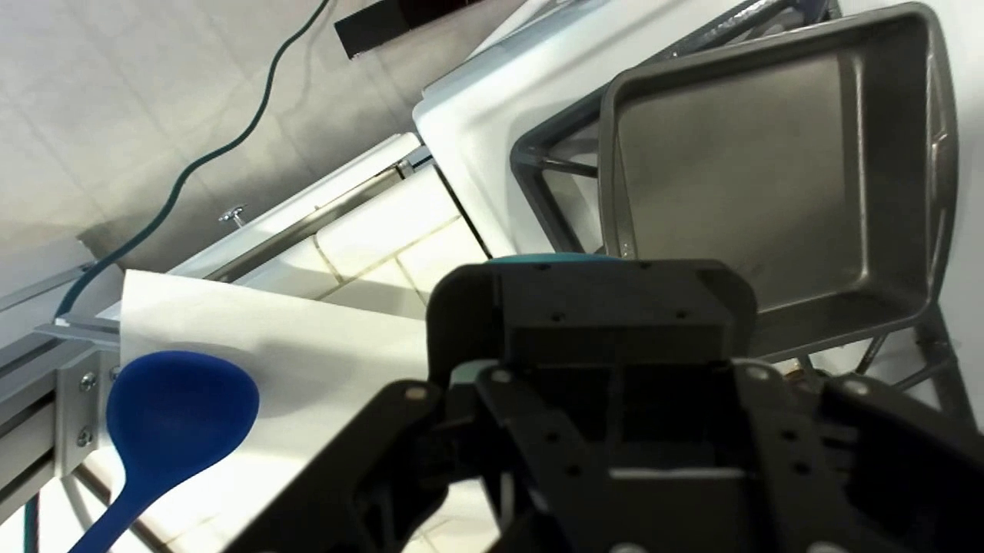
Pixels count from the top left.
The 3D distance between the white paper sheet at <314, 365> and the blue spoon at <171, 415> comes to 91 millimeters.
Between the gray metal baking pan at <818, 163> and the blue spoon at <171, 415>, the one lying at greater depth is the gray metal baking pan.
